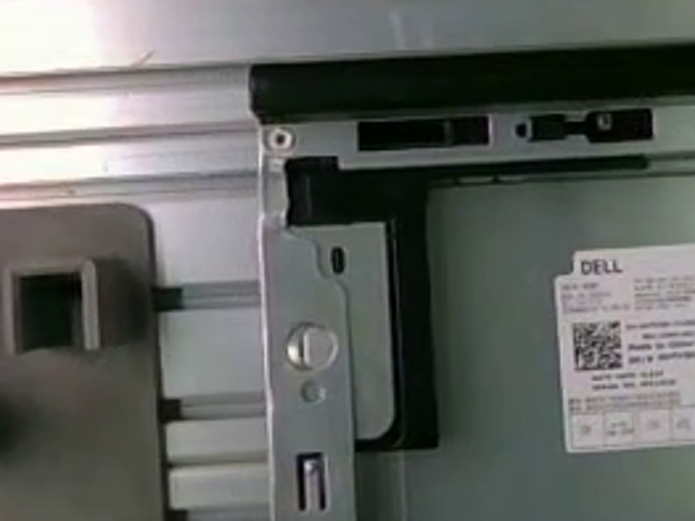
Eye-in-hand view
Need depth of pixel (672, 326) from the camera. 8.7 inches.
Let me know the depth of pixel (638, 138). 8.3 inches.
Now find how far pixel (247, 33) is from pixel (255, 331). 4.2 inches.
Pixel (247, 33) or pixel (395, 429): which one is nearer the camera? Pixel (395, 429).
